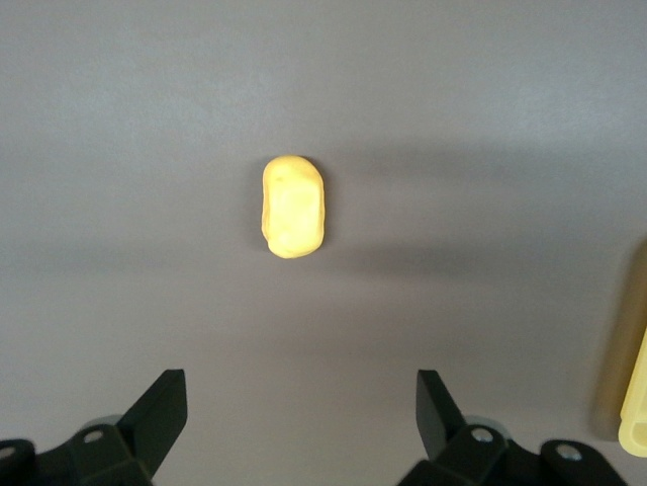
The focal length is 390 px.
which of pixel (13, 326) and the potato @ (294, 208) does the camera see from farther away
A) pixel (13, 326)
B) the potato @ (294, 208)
A

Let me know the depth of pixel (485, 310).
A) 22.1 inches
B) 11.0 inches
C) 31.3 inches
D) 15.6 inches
D

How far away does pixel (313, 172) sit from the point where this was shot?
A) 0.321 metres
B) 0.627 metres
A

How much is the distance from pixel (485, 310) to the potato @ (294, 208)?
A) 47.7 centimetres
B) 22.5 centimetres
B

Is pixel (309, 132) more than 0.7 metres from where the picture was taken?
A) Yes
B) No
B

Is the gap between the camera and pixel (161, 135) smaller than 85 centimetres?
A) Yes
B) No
A

